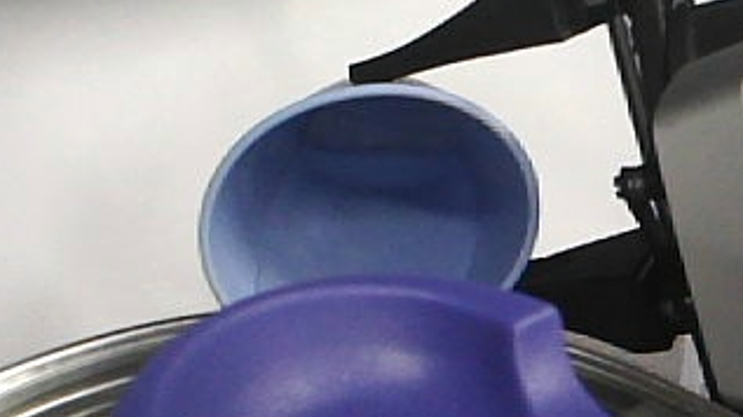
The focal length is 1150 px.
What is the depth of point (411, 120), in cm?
31.8
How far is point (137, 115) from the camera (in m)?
0.483
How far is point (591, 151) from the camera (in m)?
0.759
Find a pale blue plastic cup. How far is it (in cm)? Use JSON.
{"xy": [369, 179], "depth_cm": 33.7}
